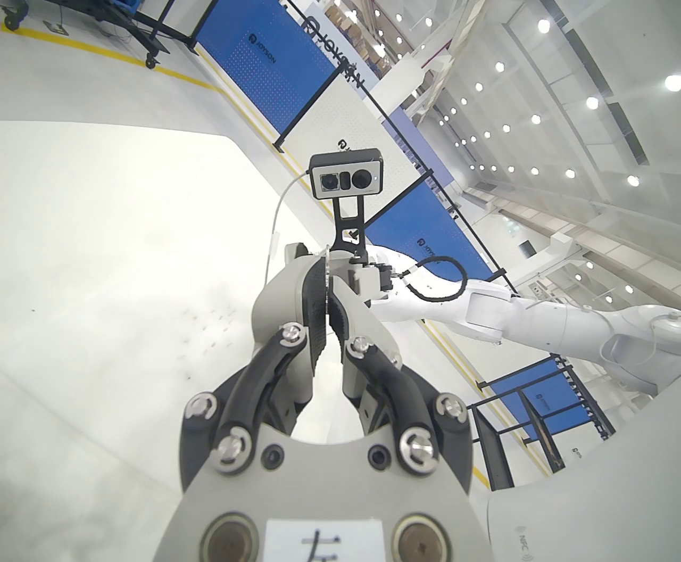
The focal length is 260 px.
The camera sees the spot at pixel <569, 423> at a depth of 132.5 in.
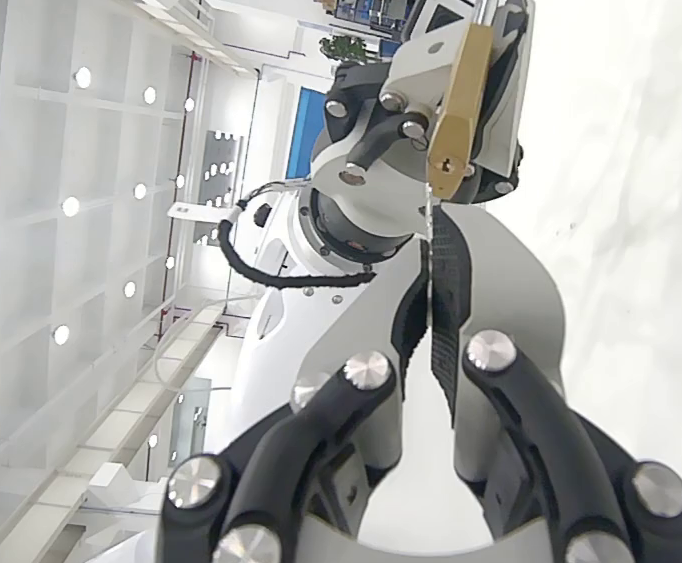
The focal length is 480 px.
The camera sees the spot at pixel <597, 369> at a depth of 11.8 in.
